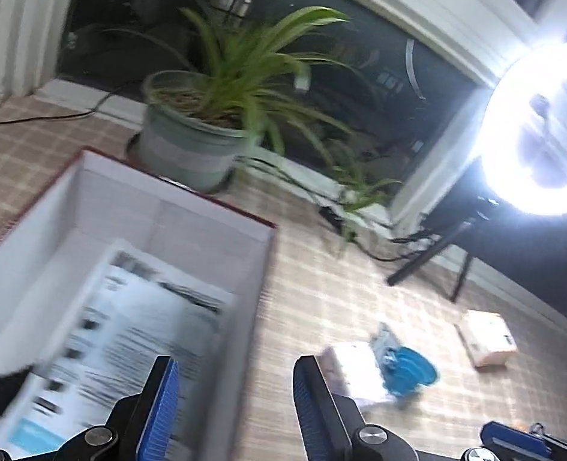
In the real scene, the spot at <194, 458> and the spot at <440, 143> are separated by 569 mm, point to point.
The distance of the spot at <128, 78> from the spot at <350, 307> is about 461 mm.
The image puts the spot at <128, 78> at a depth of 490 mm.
